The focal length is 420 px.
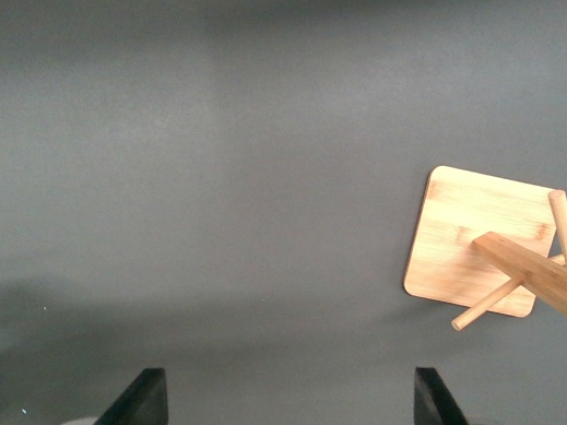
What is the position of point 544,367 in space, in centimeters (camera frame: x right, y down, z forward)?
(33.5, 19.9, 51.0)

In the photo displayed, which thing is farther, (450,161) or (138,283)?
(138,283)

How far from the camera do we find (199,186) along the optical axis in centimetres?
53.6

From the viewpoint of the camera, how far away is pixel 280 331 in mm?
544

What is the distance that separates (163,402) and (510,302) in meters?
0.475

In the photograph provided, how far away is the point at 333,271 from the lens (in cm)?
52.8

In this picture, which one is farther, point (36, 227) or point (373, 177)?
point (36, 227)

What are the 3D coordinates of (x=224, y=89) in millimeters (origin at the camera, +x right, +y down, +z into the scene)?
(-70, -148, 521)

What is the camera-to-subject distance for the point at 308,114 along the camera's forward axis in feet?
1.682

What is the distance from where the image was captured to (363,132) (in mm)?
507

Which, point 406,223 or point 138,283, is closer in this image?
point 406,223

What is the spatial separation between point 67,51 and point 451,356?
612 mm

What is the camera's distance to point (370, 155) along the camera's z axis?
0.509 meters

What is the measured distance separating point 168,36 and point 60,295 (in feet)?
1.184

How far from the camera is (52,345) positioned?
1.906 ft

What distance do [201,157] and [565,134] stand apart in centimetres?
43.7

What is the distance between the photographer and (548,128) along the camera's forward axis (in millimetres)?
482

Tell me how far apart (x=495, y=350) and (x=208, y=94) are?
0.482 metres

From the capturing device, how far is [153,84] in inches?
20.87

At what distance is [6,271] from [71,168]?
0.169 m

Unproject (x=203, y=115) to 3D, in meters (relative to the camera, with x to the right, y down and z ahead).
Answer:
(-0.096, -0.118, 0.527)
